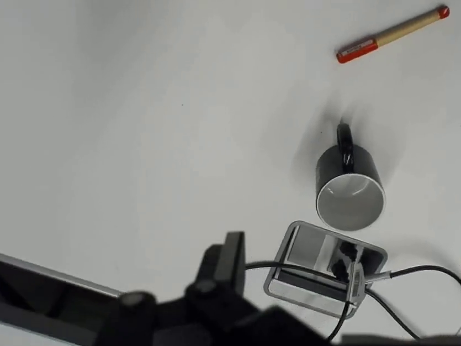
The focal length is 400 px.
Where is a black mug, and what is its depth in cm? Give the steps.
Position in the image: (350, 197)
Endpoints: (350, 130), (350, 230)
Apparent span = 230 - 130 = 100 px
Real span ≈ 12.5 cm
Distance = focal length · real span / apparent span = 400 · 12.5 / 100 = 50.0 cm
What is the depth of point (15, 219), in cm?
65.4
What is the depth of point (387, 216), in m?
0.591
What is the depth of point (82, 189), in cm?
61.9
